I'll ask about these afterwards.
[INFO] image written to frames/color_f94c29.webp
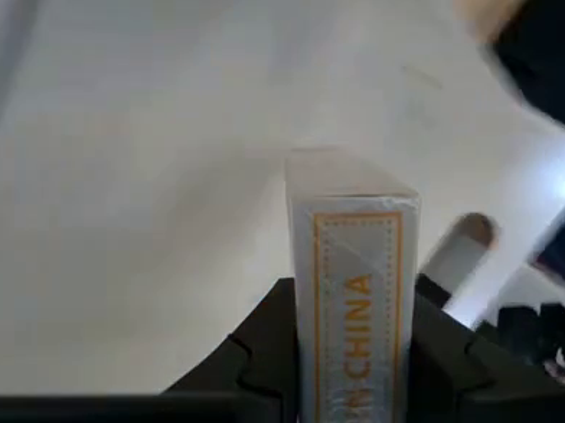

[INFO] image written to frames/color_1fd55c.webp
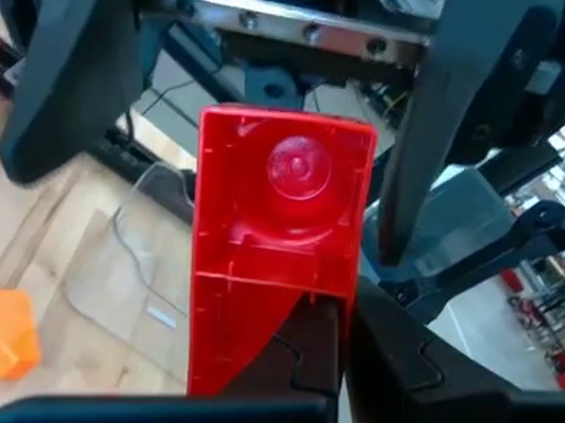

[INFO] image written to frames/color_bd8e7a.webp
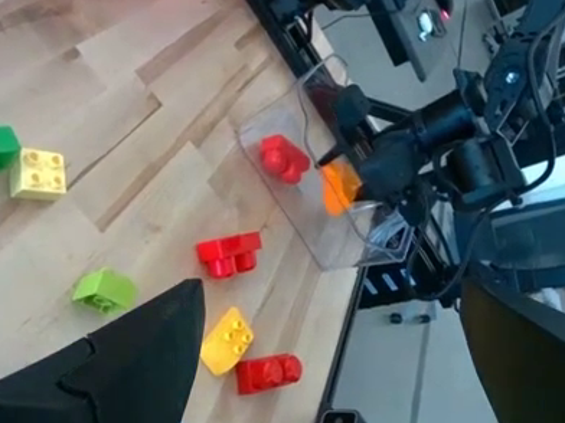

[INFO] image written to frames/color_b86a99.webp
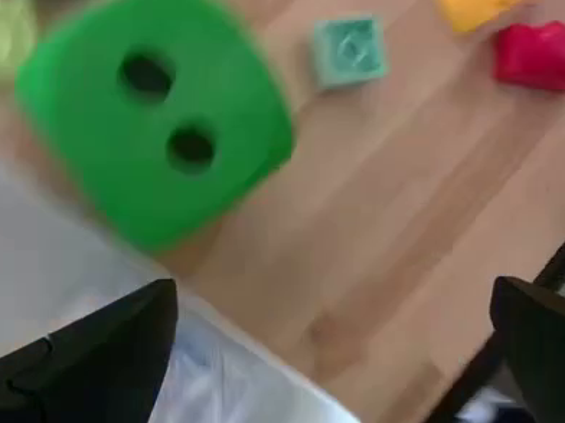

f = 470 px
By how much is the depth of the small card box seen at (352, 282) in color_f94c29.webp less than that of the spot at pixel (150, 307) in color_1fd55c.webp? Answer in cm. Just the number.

46.0

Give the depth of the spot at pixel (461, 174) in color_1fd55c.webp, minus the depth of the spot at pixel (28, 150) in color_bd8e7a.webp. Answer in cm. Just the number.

248.1

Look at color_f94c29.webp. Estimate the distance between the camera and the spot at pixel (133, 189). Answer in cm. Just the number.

14.1

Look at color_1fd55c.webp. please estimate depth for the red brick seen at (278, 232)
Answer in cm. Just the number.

9.9

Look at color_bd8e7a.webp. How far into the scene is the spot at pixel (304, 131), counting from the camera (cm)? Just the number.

58.4

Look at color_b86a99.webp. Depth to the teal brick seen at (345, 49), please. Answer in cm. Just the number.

23.9

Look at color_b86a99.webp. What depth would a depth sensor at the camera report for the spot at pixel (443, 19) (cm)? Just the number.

27.9

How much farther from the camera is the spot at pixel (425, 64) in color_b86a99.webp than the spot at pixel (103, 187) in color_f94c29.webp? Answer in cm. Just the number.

14.2

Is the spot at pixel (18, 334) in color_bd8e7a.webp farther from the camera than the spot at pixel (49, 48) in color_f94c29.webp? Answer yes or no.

Yes.

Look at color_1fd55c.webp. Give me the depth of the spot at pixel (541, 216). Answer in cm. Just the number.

68.4

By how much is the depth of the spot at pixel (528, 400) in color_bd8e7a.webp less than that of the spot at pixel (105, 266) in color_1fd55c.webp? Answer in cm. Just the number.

43.7

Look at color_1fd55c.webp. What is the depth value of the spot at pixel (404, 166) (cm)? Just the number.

9.9

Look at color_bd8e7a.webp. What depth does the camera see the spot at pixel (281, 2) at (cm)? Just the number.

67.6

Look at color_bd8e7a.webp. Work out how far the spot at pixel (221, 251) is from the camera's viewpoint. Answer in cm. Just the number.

44.9

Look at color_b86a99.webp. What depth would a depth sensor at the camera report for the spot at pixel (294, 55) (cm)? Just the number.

25.1

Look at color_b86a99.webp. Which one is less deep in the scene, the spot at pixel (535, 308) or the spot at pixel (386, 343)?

spot at pixel (535, 308)

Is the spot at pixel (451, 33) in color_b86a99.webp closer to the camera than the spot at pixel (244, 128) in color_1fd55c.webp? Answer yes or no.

No.

